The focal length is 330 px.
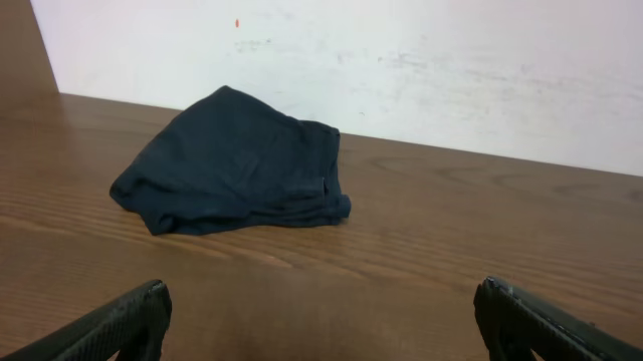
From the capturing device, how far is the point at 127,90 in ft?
2.005

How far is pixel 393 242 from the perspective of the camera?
37.2 cm

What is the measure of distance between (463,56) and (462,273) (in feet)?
1.211

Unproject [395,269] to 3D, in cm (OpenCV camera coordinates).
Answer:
(7.3, 9.1, 33.7)

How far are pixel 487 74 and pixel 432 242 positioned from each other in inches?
13.24

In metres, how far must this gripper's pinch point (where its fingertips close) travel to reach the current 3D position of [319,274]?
0.230

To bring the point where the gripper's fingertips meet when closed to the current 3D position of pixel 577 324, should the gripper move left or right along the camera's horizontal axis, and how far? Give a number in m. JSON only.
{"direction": "right", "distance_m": 0.054}

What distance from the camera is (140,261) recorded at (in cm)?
30.4

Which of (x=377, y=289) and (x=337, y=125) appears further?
(x=337, y=125)

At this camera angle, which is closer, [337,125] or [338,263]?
[338,263]

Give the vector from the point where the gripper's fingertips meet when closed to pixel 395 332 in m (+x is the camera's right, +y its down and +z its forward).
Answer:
(0.061, 0.094, 0.179)

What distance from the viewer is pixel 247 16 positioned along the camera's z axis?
53.1 centimetres

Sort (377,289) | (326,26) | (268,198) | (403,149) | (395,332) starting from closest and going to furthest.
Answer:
(395,332), (377,289), (268,198), (326,26), (403,149)

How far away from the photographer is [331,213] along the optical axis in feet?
1.198

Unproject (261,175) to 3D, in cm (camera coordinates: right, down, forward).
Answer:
(-7.8, -0.6, 40.6)

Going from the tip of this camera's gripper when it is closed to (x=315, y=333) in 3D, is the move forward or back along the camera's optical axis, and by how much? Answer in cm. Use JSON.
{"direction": "forward", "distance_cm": 16.9}

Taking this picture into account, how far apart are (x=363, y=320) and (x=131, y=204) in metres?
0.270

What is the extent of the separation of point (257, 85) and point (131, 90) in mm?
246

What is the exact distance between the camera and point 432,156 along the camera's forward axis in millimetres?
577

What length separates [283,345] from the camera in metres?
0.252

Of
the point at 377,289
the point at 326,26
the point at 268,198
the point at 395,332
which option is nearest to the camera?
the point at 395,332

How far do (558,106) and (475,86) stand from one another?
0.153 m

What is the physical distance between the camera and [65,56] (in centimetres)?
58.8

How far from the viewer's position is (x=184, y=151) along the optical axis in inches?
15.20

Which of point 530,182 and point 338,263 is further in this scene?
point 530,182

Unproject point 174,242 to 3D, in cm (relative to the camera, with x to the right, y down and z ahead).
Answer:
(-15.3, 6.2, 33.0)

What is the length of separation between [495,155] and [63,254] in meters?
0.658
